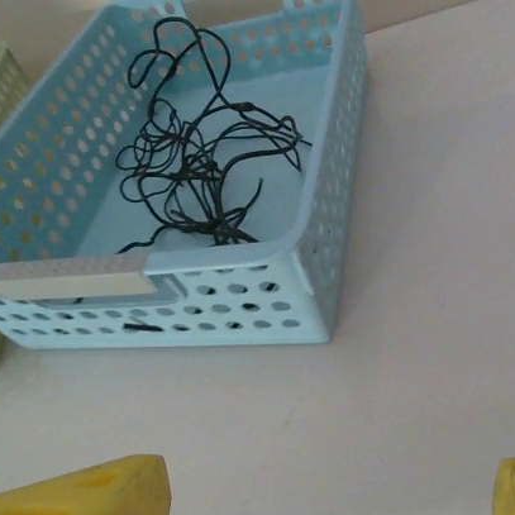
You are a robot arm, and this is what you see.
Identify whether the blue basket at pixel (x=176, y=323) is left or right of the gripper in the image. left
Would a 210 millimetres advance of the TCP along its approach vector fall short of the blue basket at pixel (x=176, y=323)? nope
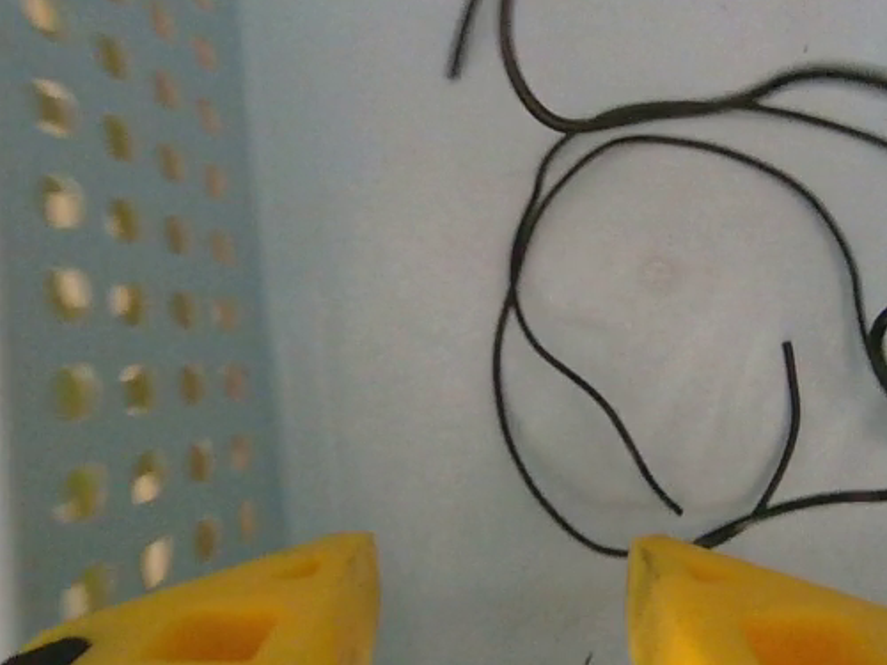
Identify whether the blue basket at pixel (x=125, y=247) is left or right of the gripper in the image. left
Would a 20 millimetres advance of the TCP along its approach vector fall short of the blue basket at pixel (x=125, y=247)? yep
